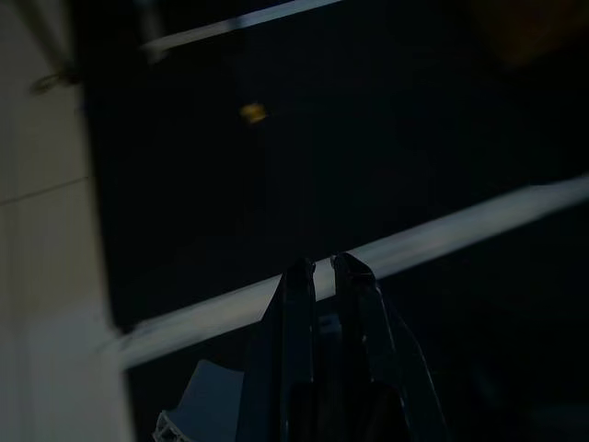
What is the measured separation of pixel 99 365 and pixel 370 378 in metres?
0.78

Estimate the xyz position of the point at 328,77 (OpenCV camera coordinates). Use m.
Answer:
(0.069, -0.336, 0.887)

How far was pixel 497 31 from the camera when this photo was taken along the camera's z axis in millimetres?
817

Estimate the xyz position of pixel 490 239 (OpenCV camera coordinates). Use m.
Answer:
(0.379, 0.040, 0.741)

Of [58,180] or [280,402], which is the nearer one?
[280,402]

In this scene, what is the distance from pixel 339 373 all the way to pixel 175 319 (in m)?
0.69

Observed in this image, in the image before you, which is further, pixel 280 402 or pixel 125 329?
pixel 125 329

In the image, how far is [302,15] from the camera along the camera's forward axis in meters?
0.95

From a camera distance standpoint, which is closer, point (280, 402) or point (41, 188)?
point (280, 402)

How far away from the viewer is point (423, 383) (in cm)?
6.9

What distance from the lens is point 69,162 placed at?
0.84m

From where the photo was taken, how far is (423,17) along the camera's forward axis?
37.24 inches

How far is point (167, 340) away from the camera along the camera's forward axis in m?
0.69

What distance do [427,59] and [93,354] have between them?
97.3 cm

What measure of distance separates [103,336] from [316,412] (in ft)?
2.57

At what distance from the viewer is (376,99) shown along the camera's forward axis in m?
0.86

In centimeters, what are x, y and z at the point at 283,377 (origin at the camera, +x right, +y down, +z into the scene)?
(-0.3, 2.9, 6.9)

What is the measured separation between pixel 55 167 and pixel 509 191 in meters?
0.99

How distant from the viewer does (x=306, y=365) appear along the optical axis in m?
0.07

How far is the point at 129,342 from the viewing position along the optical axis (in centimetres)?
70.1
